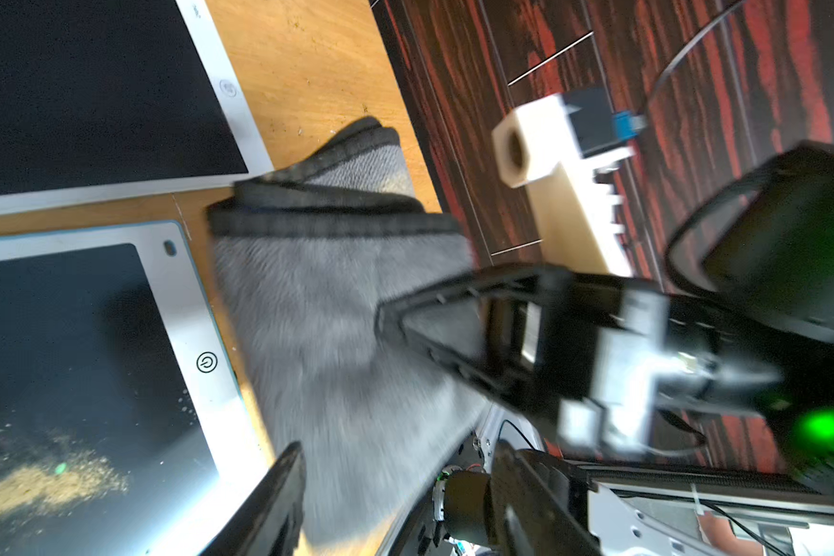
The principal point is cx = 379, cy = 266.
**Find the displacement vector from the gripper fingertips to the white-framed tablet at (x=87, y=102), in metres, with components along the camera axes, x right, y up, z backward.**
(-0.185, 0.148, -0.099)

